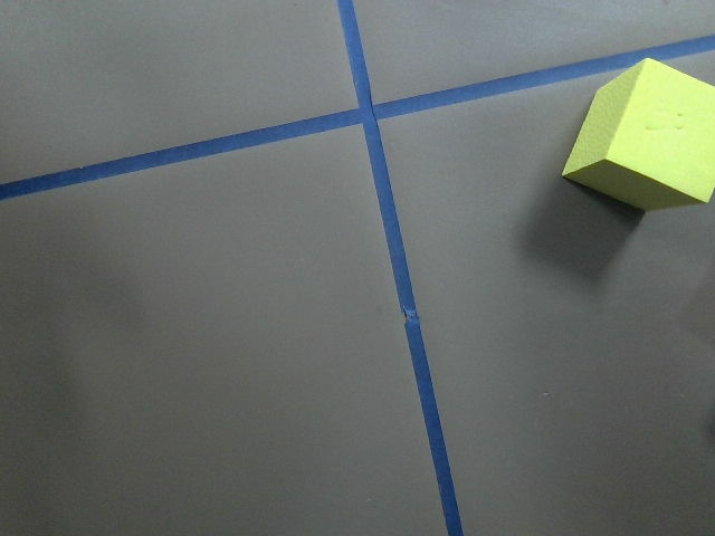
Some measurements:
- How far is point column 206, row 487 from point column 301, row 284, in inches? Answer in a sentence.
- The actual distance between point column 206, row 487 and point column 301, row 284 is close to 6 inches.
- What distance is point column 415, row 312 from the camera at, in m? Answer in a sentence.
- The camera is separated from point column 415, row 312 by 0.34 meters.
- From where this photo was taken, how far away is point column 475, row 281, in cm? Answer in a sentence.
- From the lens, point column 475, row 281 is about 34 centimeters away.
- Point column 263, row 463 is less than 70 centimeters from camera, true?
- yep
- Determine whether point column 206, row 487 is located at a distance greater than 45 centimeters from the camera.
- nope
